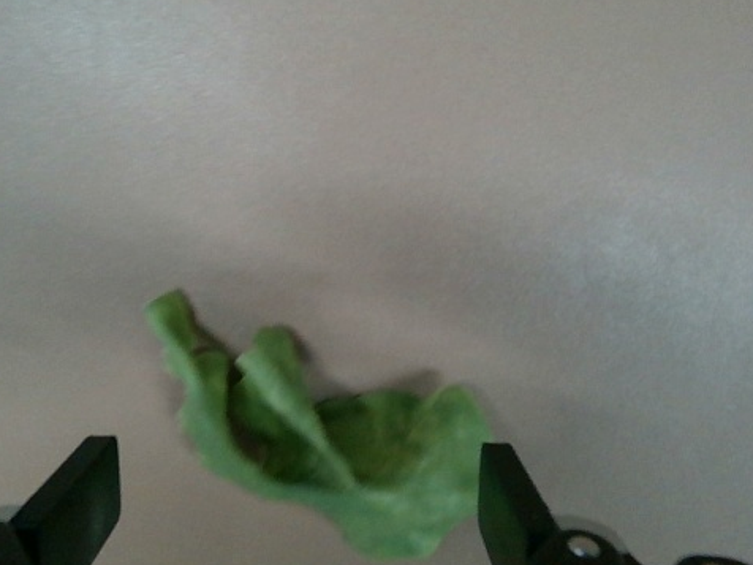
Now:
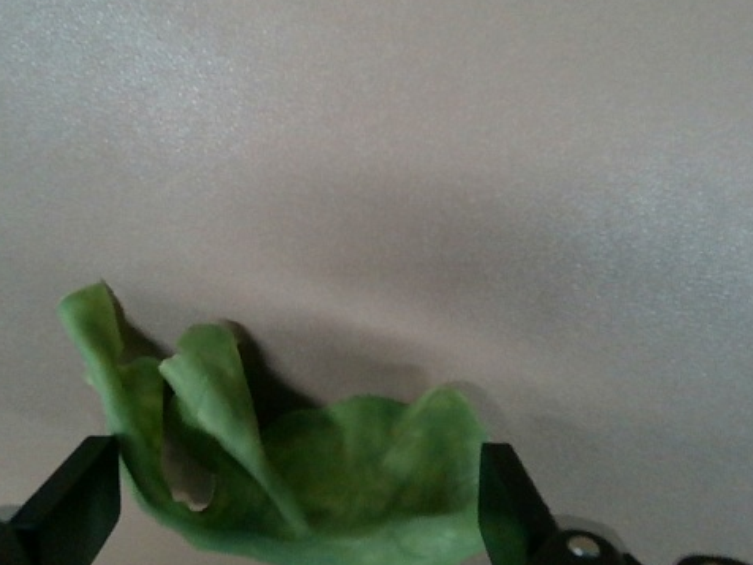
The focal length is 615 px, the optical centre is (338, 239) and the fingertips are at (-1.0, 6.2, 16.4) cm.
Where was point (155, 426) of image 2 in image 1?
[221, 405]
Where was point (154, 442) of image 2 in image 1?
[220, 417]
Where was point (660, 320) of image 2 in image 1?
[619, 343]
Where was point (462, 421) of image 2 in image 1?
[468, 414]
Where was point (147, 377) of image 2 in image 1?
[217, 366]
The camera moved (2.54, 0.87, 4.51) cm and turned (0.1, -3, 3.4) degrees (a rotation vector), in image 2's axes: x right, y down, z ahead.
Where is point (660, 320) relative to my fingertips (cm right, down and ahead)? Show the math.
Same point in image 1: (619, 343)
Lens distortion: small
Corrected for the turn = (619, 343) rotated by (-0.1, 3, -3.4) degrees = (665, 329)
Parallax in y = 329 - 320 = 9 px, too small to triangulate
Depth: about 16.8 cm
Right of the camera = (x - centre x) * depth / focal length = (660 - 338) * 16.8 / 615 = 8.8 cm
Down from the camera = (y - centre y) * depth / focal length = (320 - 239) * 16.8 / 615 = 2.2 cm
From the fingertips = (right, down, depth) - fingertips = (8.8, 2.2, 16.8) - (-1.0, 6.2, 16.4) = (9.8, -4.0, 0.4) cm
Between the fingers? no
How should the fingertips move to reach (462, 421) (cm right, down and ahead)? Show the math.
Same point in image 1: (468, 414)
Lens distortion: small
Corrected for the turn = (468, 414) rotated by (-0.1, 3, -3.4) degrees = (512, 408)
Parallax in x = 512 - 462 = 50 px
Pixels from centre = 512 - 338 = 174 px
Depth = (focal length * move right - pixels from centre * move ahead) / parallax = (615 * 2.54 - 174 * 4.51) / 50 = (1562.1 - 784.74) / 50 = 777.36 / 50 = 15.5 cm
Right of the camera = (x - centre x) * depth / focal length = (462 - 338) * 15.5 / 615 = 3.1 cm
Down from the camera = (y - centre y) * depth / focal length = (421 - 239) * 15.5 / 615 = 4.6 cm
From the fingertips = (right, down, depth) - fingertips = (3.1, 4.6, 15.5) - (-1.0, 6.2, 16.4) = (4.1, -1.6, -0.9) cm
Between the fingers? maybe
